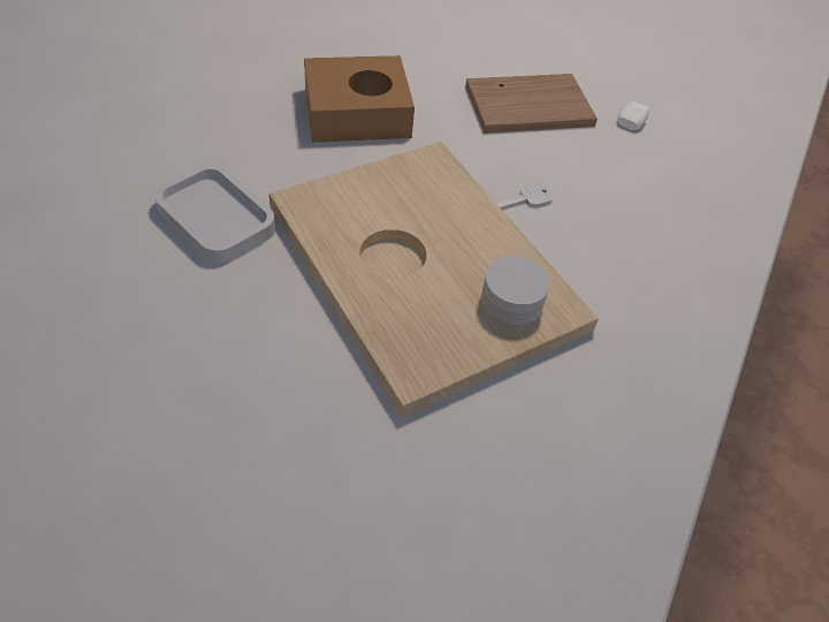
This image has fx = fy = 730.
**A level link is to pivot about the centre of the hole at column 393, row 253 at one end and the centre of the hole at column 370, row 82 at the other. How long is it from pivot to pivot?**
18 cm

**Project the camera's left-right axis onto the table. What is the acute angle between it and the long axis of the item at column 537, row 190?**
26 deg

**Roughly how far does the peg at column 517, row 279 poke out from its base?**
2 cm

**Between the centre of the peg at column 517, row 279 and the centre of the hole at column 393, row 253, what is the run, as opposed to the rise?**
9 cm

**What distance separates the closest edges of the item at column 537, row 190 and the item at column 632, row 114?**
12 cm

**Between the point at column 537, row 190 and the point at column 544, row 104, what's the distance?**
11 cm

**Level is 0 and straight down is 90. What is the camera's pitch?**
51 deg

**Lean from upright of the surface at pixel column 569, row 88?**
90 deg

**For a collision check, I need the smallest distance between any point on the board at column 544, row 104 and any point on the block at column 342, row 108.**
6 cm

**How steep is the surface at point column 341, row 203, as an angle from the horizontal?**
0 deg

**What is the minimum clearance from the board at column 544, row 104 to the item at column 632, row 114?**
2 cm

